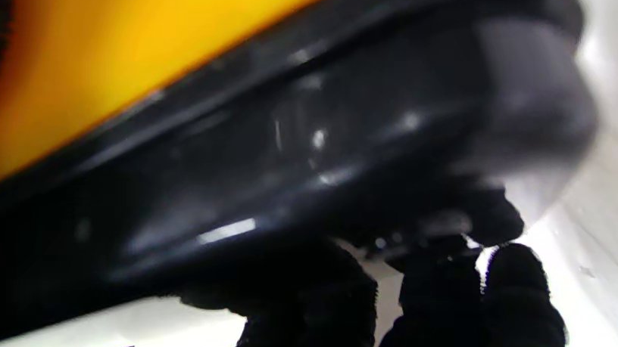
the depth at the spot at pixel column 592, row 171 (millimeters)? ~187 mm
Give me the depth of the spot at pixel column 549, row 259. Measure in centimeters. ~23.4 cm
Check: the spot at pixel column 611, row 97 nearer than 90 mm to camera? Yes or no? no
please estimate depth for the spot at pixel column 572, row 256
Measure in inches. ~8.3 in
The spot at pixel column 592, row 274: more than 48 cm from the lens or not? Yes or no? no
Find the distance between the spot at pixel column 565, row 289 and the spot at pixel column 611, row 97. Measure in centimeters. ~10.4 cm
